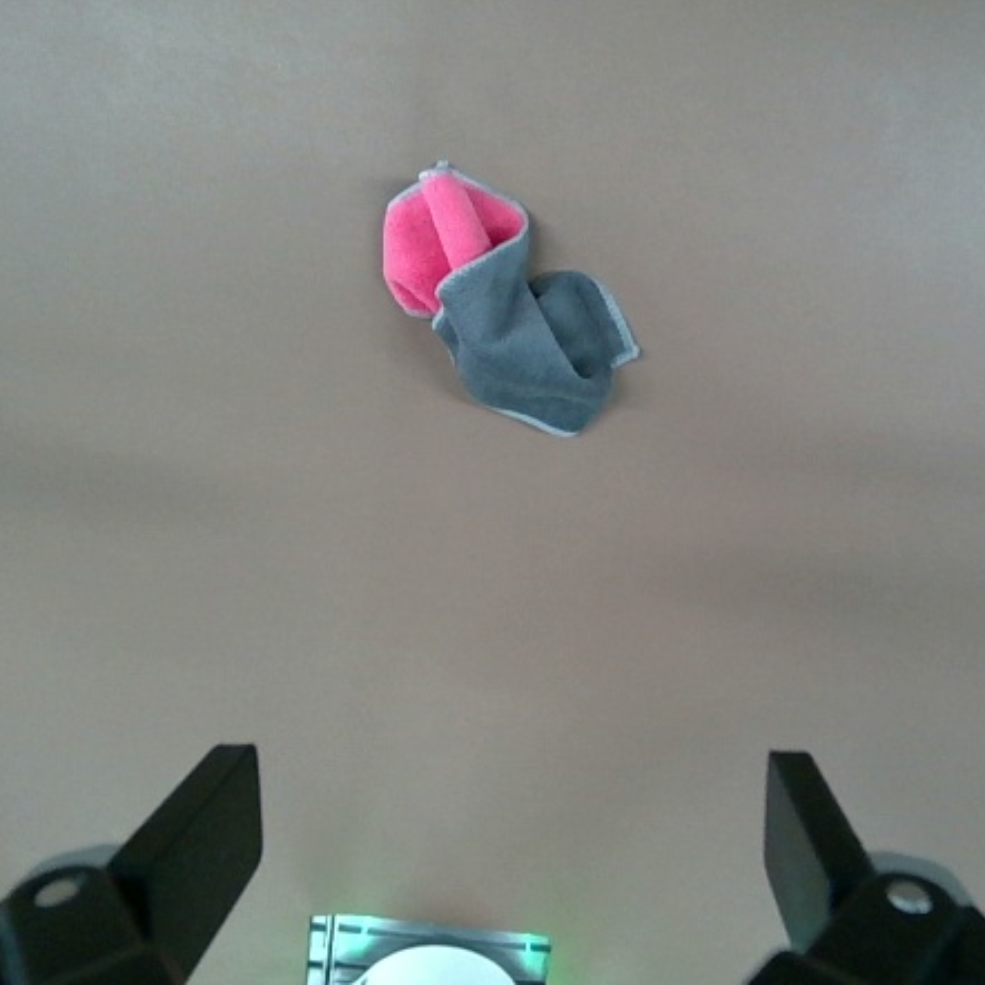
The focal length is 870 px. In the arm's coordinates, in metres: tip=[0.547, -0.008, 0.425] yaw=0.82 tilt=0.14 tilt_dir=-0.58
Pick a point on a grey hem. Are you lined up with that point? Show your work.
Grey hem: pixel (535, 415)
Going straight down, the gripper lands at: (538, 393)
Error right in the picture ≈ -0.003 m
Error up in the picture ≈ -0.022 m
Picture right, in the arm's axes = (cos(yaw), sin(yaw)) = (cos(0.82), sin(0.82)) = (0.682, 0.731)
Picture up, in the arm's axes = (-sin(yaw), cos(yaw)) = (-0.731, 0.682)
Move = error right * picture right + error up * picture up = -0.003 * (0.682, 0.731) + (-0.022) * (-0.731, 0.682) = (0.014, -0.017) m
New position = tip + move = (0.547, -0.008) + (0.014, -0.017) = (0.561, -0.025) m
Length of the move = sqrt(0.014^2 + (-0.017)^2) = 0.022 m
Lined up (within 0.02 m)? 0.022 >= 0.02, so no
